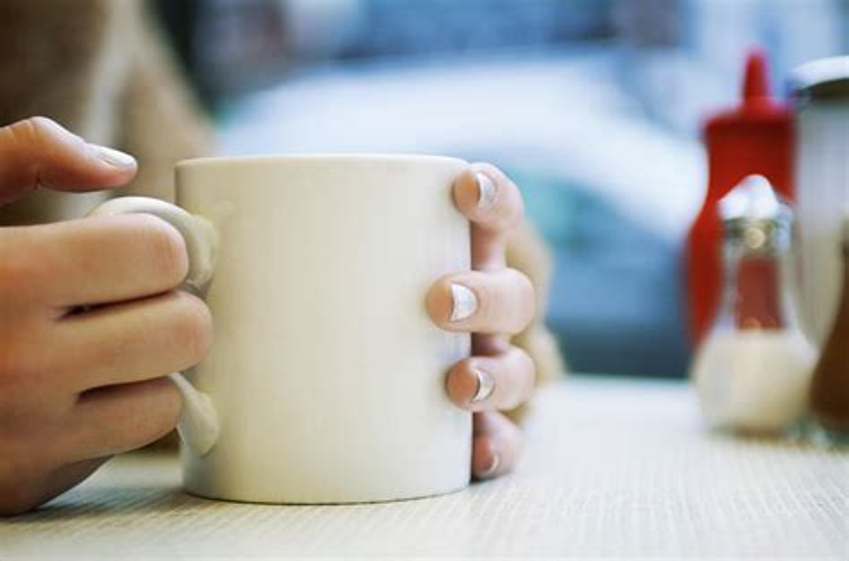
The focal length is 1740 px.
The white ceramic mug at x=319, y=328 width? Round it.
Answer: 9 cm
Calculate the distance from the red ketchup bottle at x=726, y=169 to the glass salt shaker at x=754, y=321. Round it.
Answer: 16 cm
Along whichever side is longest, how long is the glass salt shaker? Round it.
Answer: 11 cm
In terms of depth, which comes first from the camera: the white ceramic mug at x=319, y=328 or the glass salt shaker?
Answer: The white ceramic mug
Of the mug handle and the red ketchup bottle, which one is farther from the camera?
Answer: The red ketchup bottle
